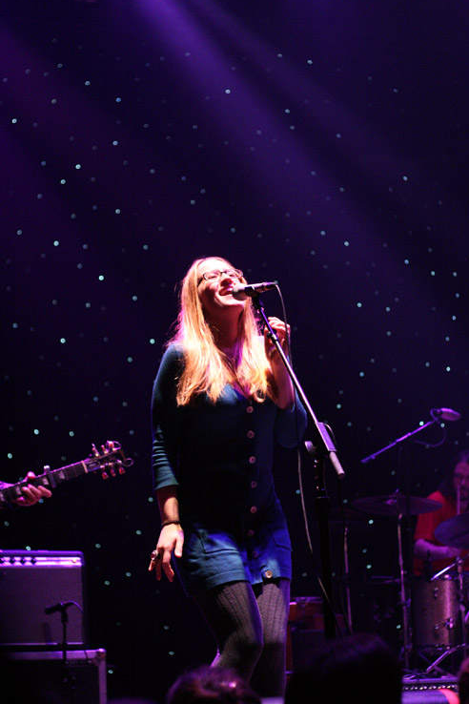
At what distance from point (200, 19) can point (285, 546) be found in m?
5.27

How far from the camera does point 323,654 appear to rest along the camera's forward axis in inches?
57.6

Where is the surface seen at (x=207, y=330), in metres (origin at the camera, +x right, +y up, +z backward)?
(-0.10, 0.08, -3.18)

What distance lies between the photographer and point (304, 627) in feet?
20.8

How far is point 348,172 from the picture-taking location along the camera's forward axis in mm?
7342

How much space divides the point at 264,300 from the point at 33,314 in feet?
6.10

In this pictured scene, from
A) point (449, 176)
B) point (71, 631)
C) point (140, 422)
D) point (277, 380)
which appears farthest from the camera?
point (449, 176)

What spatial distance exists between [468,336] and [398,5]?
2916mm

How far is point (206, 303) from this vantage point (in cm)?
323

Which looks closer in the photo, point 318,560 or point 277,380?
point 277,380

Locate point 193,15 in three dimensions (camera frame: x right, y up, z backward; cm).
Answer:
(-34, 276, -687)

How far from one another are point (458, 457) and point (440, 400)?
1.92ft

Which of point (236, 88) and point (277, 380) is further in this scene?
point (236, 88)

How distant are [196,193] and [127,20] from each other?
57.8 inches

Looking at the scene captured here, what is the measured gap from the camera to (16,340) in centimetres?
622

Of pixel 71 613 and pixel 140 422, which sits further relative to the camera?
pixel 140 422

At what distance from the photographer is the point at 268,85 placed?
7100 millimetres

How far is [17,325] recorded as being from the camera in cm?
624

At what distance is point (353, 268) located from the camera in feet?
23.9

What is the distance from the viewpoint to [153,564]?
9.03 ft

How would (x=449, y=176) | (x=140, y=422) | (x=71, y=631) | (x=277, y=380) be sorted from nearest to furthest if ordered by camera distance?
(x=277, y=380)
(x=71, y=631)
(x=140, y=422)
(x=449, y=176)

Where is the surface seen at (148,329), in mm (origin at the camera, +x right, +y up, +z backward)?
(-674, 175, -6528)

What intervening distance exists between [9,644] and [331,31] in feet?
17.5
